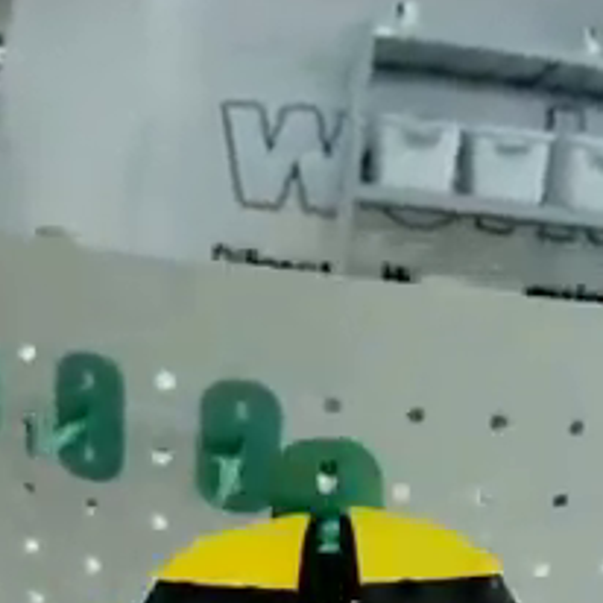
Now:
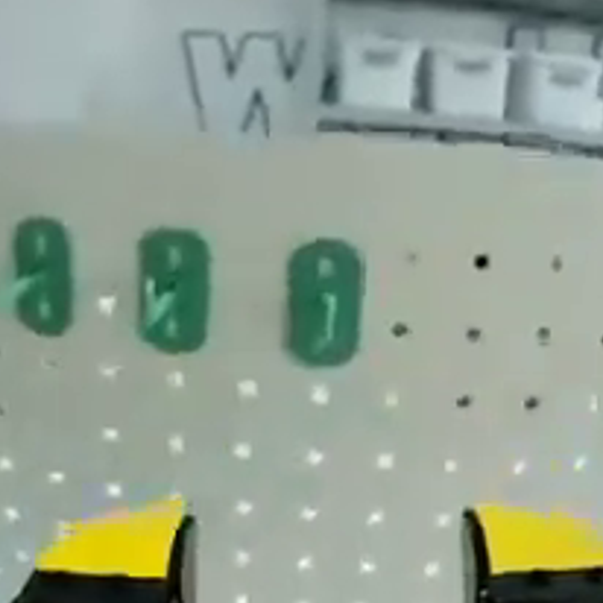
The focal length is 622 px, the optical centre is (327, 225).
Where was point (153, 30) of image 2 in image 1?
[194, 98]
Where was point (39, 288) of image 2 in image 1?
[84, 433]
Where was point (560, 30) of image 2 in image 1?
[599, 112]
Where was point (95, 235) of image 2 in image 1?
[149, 377]
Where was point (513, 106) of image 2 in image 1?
[552, 190]
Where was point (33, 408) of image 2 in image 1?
[72, 543]
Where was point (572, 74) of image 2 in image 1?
out of view
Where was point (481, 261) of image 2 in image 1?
[570, 423]
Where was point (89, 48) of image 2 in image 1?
[128, 111]
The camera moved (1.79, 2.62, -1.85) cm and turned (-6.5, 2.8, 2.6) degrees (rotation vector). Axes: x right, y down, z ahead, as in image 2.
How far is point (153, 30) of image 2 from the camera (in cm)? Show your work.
Match in image 1: (194, 98)
Lens distortion: too large to triangulate
Depth ≈ 265.4 cm
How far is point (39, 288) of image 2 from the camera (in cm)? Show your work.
Match in image 1: (84, 433)
Lens distortion: too large to triangulate
Depth ≈ 21.2 cm
